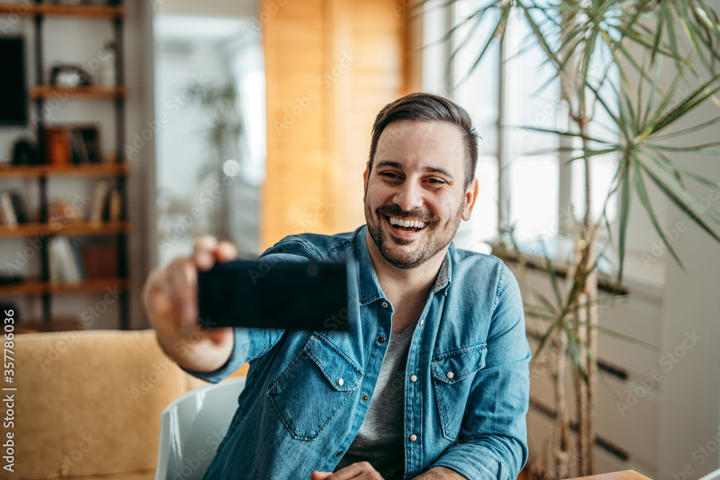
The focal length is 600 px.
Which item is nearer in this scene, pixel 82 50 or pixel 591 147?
pixel 591 147

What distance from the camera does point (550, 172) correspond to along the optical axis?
10.2 ft

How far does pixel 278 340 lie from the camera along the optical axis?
1.07 m

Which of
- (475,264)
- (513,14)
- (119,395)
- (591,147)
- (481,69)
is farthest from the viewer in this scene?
(481,69)

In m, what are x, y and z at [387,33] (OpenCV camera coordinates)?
(0.19, -1.44, 4.20)

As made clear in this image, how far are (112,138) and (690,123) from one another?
3.64m

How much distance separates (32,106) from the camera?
394 cm

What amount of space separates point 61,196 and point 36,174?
0.23m

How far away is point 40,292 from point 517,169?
3.27 m

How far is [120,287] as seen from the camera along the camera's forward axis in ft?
13.9

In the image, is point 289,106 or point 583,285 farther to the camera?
point 289,106

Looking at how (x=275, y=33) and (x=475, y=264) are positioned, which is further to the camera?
(x=275, y=33)

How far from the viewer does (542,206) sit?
10.2 ft

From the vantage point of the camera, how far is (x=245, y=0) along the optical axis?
4027 millimetres

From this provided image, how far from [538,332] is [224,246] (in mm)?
2196

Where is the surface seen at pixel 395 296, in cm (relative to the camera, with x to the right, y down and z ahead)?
(7, 12, 127)

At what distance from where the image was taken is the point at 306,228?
4.12m

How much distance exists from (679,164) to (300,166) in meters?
2.68

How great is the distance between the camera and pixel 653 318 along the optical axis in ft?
6.61

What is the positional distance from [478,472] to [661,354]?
3.53 ft

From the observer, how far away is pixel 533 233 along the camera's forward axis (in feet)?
10.4

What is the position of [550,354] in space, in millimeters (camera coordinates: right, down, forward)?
(766, 462, 2423)

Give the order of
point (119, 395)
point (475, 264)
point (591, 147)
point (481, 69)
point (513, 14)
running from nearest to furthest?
point (475, 264) < point (119, 395) < point (591, 147) < point (513, 14) < point (481, 69)
